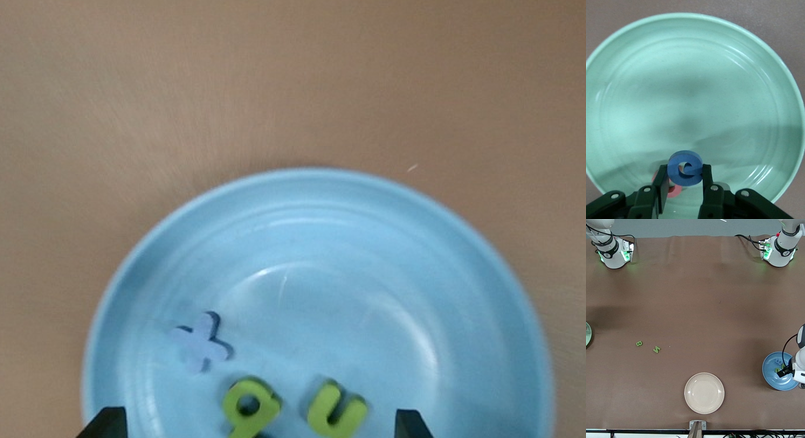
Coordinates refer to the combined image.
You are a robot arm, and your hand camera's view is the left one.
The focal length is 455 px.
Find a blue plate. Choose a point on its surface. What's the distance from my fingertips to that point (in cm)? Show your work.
Where the fingertips would meet: at (260, 434), depth ≈ 16.4 cm
Blue plate: at (402, 282), depth ≈ 20.2 cm
Forward = object depth − fingertip depth = 20.2 − 16.4 = 3.8 cm
Right of the fingertips ≈ 6.1 cm
Down from the fingertips ≈ -5.4 cm
Straight-line distance = √(forward² + right² + down²) = √(3.8² + 6.1² + (-5.4)²) = 9.0 cm
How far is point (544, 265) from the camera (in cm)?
20.8
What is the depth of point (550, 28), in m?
0.199
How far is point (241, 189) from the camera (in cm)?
19.6
